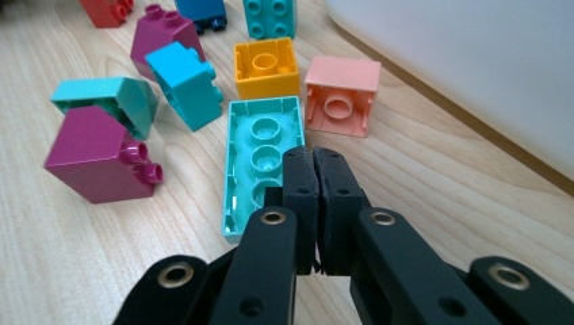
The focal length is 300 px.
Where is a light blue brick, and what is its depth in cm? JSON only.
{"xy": [184, 83], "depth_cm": 13.6}
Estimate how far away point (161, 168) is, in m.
0.138
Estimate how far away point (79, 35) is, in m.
0.220
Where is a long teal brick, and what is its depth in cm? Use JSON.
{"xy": [260, 159], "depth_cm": 12.3}
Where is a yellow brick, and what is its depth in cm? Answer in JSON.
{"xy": [264, 67], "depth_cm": 15.9}
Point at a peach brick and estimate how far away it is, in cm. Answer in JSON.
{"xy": [341, 95], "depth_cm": 12.9}
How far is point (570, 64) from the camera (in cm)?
9.6
